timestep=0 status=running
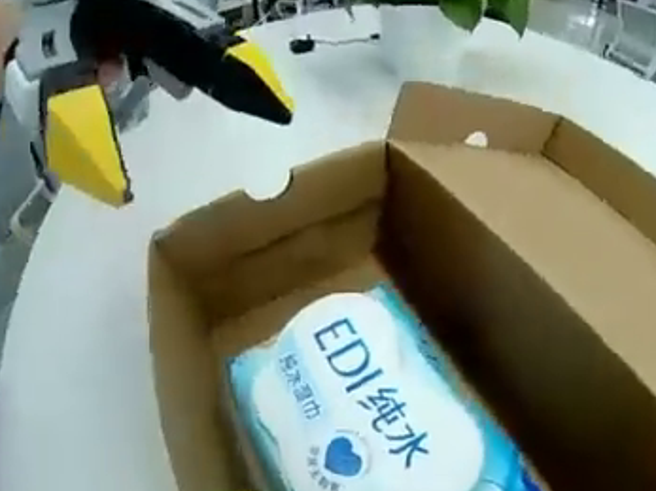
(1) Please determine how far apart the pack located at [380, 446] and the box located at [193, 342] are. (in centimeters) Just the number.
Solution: 13.0
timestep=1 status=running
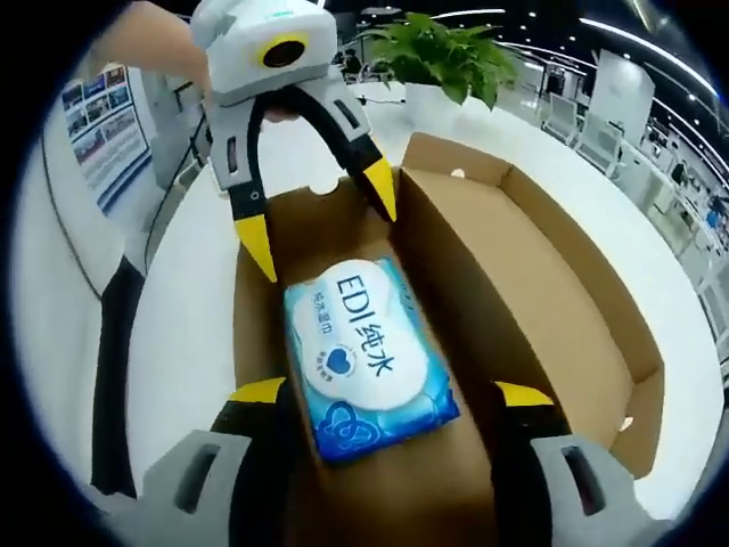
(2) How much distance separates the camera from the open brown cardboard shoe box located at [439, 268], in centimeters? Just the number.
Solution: 18.9
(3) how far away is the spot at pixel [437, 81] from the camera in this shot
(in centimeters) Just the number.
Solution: 38.4
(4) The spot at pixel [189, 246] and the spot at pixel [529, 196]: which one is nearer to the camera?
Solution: spot at pixel [529, 196]
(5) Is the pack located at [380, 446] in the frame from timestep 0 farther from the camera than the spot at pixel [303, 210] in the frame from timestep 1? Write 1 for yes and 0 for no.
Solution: 0
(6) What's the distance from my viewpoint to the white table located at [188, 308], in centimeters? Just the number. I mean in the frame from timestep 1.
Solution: 22.7
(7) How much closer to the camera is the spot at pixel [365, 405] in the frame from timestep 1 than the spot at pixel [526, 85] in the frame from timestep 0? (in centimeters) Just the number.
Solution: 44.5
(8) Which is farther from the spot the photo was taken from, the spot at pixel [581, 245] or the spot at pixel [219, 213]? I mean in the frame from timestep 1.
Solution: spot at pixel [219, 213]
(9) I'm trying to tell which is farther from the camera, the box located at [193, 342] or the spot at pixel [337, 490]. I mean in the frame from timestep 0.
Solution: box located at [193, 342]
